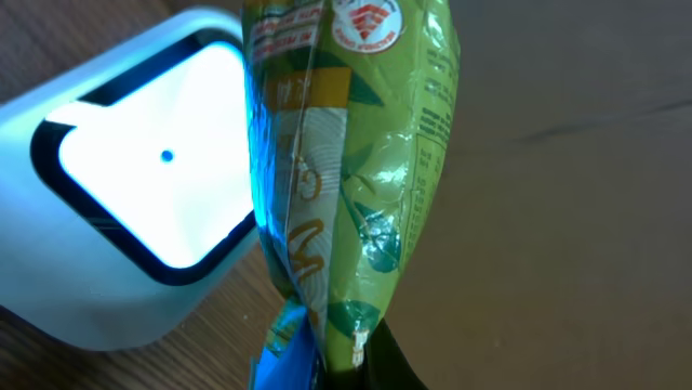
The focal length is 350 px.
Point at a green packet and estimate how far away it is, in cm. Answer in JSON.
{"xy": [351, 60], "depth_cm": 6.9}
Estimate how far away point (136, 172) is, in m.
0.113
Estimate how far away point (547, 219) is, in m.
0.213
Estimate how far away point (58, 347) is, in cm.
14.3
